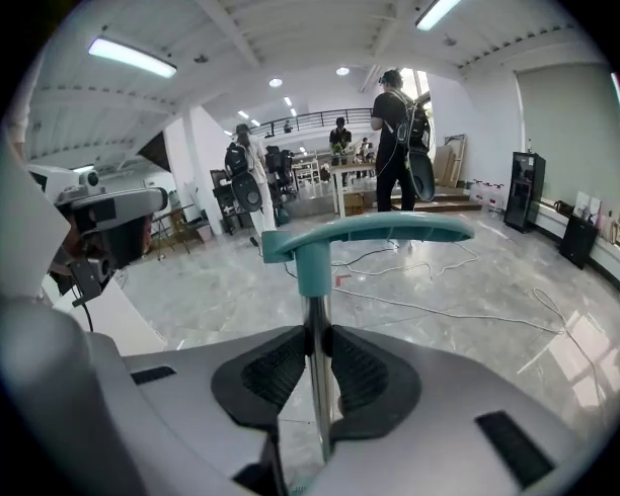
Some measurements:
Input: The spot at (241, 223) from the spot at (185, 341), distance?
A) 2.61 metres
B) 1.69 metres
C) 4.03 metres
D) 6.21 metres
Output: A
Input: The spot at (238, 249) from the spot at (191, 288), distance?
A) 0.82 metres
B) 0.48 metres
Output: A
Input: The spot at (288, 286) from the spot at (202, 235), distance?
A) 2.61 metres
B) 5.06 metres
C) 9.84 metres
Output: A
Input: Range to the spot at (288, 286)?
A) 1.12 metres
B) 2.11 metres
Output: A
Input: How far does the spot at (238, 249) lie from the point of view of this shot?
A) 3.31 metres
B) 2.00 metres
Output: B
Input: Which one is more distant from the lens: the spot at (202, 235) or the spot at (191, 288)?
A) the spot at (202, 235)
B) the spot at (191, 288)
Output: A
